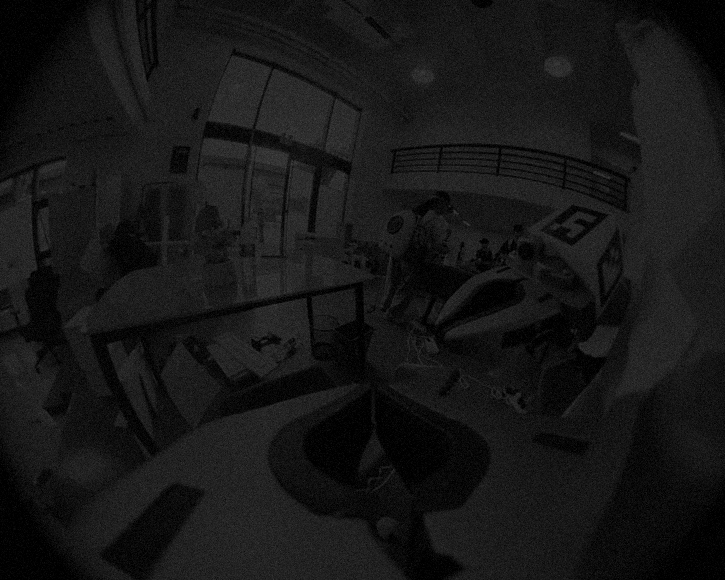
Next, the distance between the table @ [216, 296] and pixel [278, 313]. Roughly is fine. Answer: 1.6 m
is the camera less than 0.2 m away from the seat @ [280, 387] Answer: no
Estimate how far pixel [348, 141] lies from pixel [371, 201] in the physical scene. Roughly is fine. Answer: 1.8 m
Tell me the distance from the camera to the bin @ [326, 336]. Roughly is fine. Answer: 1.5 m
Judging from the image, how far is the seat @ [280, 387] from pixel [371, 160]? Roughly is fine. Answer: 5.6 m
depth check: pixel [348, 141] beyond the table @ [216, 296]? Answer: yes
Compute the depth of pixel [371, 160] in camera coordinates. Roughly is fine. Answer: 4.4 m
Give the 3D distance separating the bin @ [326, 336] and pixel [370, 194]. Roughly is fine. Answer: 4.6 m
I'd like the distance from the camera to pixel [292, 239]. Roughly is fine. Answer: 4.1 m
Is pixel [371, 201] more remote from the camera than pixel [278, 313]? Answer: yes
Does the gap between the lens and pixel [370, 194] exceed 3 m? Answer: yes
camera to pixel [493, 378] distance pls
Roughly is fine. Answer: 1.2 m
